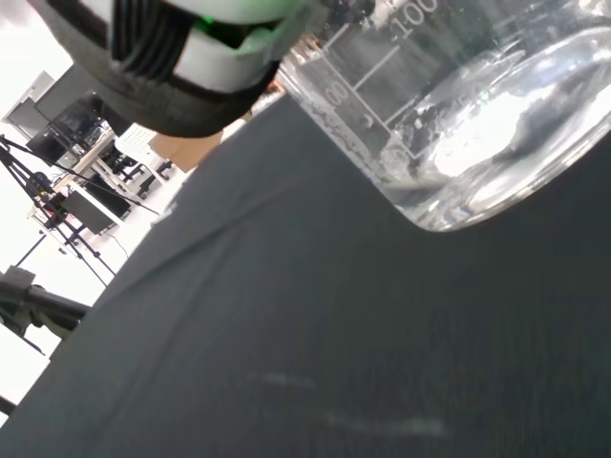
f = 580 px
> Let me know the depth of pixel (105, 213). Give it in centimeters. No need to be exact. Return JSON.
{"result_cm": 602}
> Let me know the depth of pixel (328, 369). Give it in centimeters. No need to be exact. Return JSON.
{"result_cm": 25}
> How far does the camera sit from pixel (223, 256) (centimeters)? No need to be exact. Return JSON.
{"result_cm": 47}
> Give me the depth of pixel (19, 192). Give it in centimeters. No need to be exact. Return JSON.
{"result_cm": 617}
> What's the camera depth reading for pixel (544, 413) (centimeters)? No need to be exact. Return JSON.
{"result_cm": 17}
